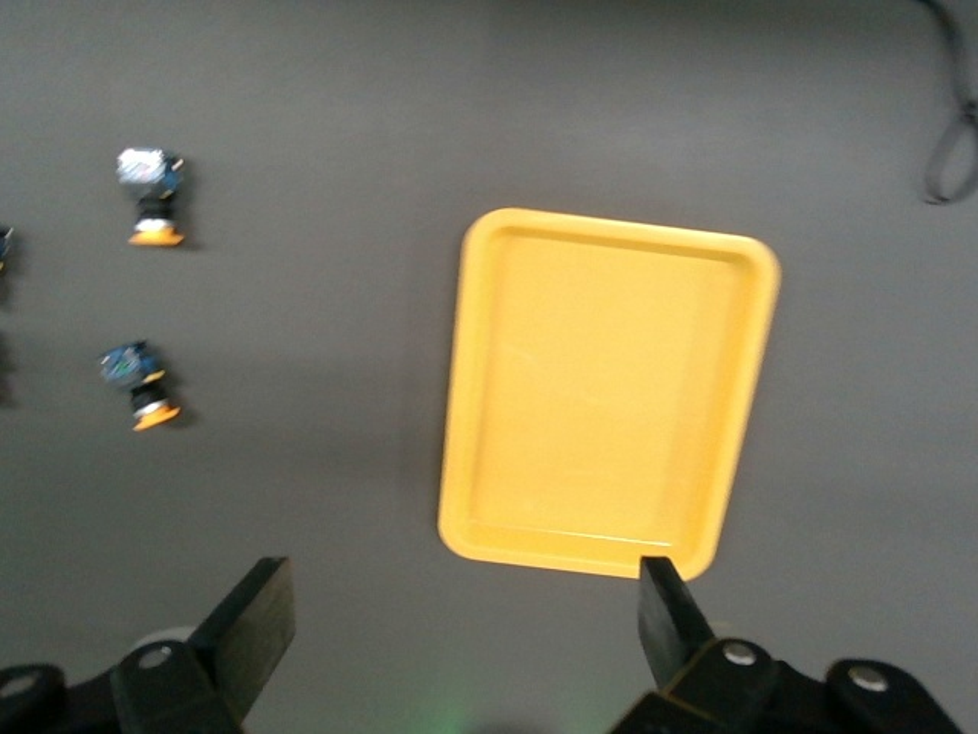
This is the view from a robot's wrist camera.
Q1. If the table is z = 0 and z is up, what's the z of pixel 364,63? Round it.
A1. 0 centimeters.

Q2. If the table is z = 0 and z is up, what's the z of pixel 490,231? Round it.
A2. 3 centimeters.

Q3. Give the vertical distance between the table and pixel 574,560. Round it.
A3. 2 centimeters.

